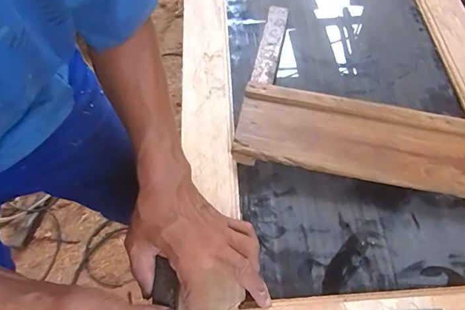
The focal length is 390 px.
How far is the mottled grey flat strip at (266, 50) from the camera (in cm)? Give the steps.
Edges: (281, 6), (261, 84)
Real size ~ 12.4 cm
Size in pixels = sqrt((281 - 261)**2 + (84 - 6)**2) = 81 px
Distance from the camera = focal length * real size / size in pixels = 390 * 12.4 / 81 = 59.7 cm
